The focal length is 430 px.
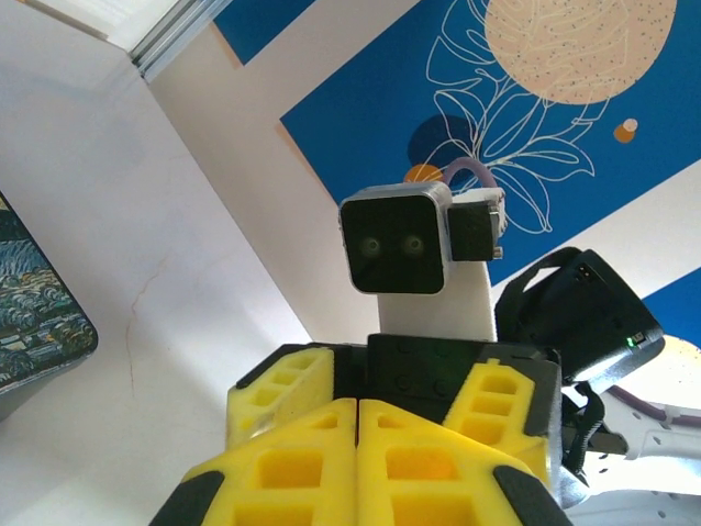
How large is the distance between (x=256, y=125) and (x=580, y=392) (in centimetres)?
64.7

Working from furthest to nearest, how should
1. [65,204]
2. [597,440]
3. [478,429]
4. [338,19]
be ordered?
[338,19] > [65,204] > [597,440] > [478,429]

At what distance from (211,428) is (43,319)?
0.679ft

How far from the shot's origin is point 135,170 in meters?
0.52

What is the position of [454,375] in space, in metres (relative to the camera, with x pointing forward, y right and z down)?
(0.164, 0.039, 0.043)

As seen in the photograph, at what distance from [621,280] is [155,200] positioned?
48.8cm

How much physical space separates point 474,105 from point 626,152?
22.0 cm

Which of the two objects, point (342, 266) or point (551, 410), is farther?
point (342, 266)

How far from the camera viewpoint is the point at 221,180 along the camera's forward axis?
29.78 inches

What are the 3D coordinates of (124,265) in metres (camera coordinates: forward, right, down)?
(0.414, -0.218, 0.002)

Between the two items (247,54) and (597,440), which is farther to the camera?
(247,54)

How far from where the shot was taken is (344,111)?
2.272 ft

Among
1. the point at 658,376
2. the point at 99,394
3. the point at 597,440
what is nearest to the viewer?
the point at 597,440

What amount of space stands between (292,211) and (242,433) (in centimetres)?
62.4

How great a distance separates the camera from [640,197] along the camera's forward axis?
1.949 feet

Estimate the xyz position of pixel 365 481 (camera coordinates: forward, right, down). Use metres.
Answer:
(0.062, 0.002, 0.031)

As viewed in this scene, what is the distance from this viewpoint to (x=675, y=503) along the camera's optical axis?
0.35 meters

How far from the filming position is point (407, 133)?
2.199 ft

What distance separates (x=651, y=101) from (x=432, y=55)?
308mm

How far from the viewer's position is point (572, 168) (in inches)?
24.12

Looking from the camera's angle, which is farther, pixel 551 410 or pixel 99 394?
pixel 99 394

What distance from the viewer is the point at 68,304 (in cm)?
23.7

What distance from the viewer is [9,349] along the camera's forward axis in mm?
198
